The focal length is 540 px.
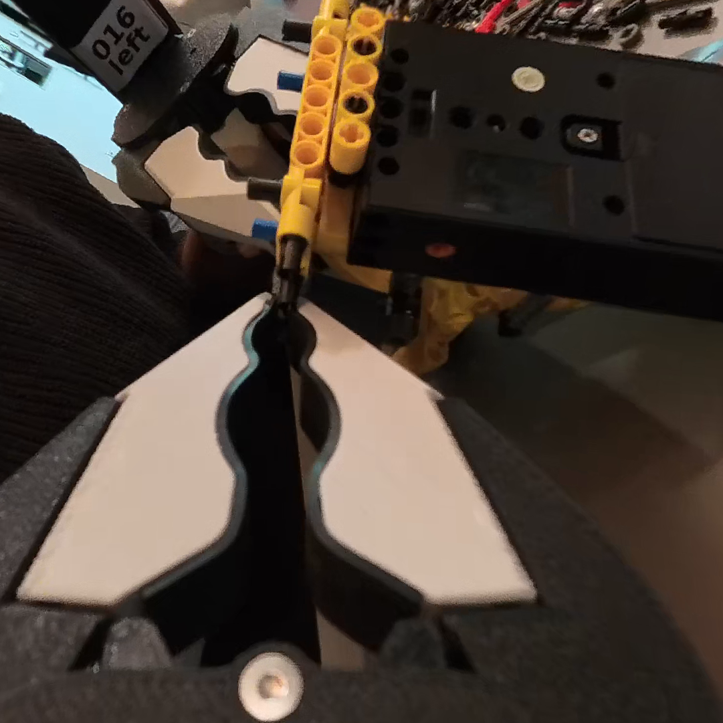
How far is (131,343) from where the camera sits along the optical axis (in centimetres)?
30.0

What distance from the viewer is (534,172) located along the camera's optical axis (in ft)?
0.40

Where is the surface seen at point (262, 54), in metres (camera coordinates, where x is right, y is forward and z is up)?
(-0.040, 0.201, 0.119)

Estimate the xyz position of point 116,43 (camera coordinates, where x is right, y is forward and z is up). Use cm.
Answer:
(-11.1, 22.2, 14.3)

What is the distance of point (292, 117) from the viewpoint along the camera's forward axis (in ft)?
0.57

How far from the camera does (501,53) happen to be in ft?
0.42

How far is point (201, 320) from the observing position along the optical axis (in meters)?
0.37

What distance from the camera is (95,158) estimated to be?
396.0 cm

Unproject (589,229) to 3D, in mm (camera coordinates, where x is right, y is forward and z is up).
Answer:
(45, 118, 28)

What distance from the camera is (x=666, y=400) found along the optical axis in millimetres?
162

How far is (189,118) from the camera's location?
0.22 m

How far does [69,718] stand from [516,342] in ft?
0.60

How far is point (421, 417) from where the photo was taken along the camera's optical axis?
94 mm

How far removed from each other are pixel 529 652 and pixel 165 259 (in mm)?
362
